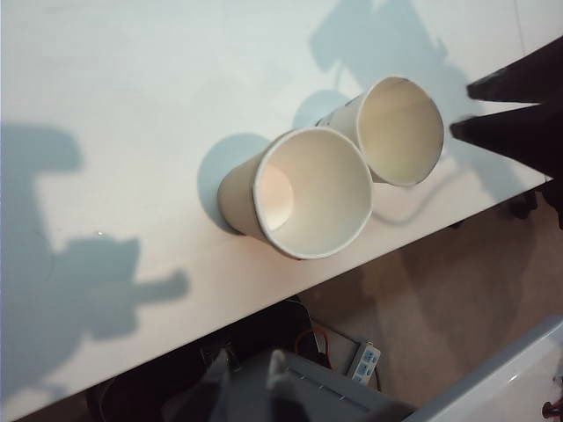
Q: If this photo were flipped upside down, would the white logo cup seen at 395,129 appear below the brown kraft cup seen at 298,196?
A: Yes
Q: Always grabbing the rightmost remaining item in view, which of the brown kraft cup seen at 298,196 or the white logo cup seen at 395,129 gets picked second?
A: The brown kraft cup
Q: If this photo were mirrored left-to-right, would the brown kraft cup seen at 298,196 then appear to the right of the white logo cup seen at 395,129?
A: Yes
